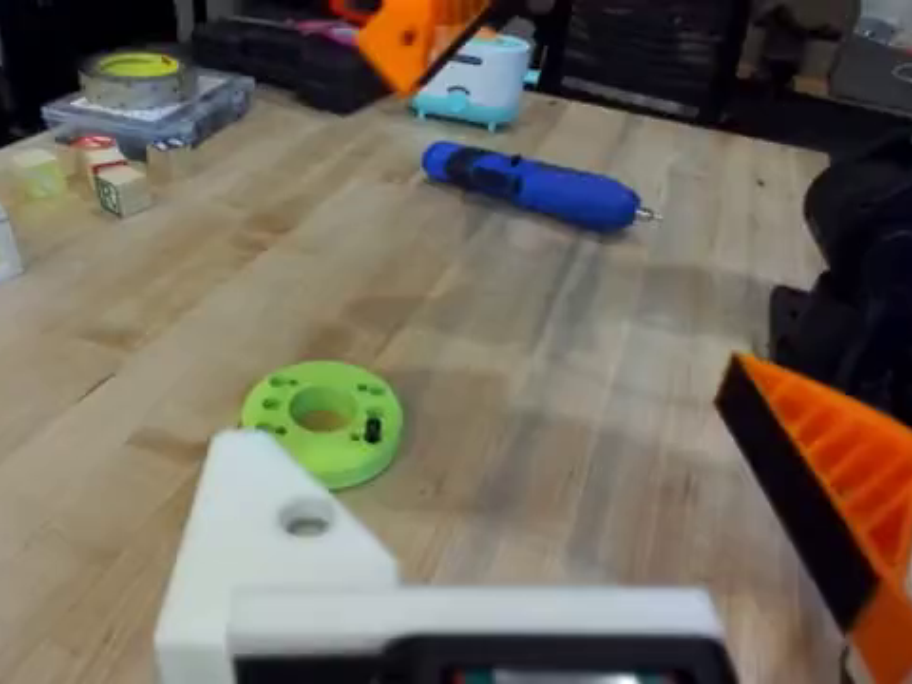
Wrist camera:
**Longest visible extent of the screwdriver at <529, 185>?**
Roughly 22.8 cm at its longest.

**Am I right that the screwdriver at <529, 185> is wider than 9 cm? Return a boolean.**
false

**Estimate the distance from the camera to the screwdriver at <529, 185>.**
The screwdriver at <529, 185> sits about 62.0 cm away.

